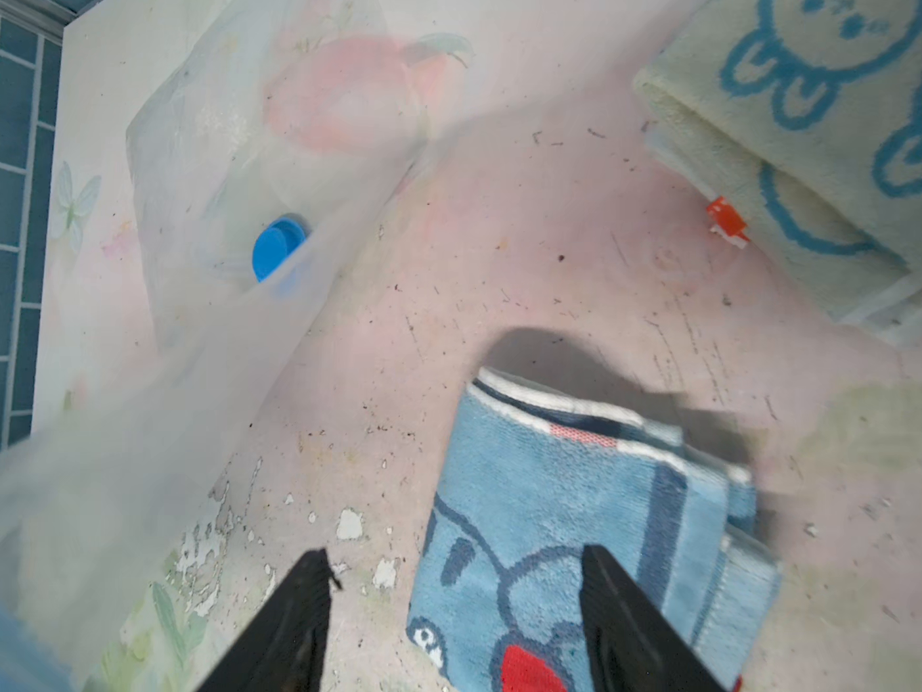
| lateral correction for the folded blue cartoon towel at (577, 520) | Right |
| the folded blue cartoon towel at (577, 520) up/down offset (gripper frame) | Down 7 cm |
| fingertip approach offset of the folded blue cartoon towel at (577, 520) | 7 cm |
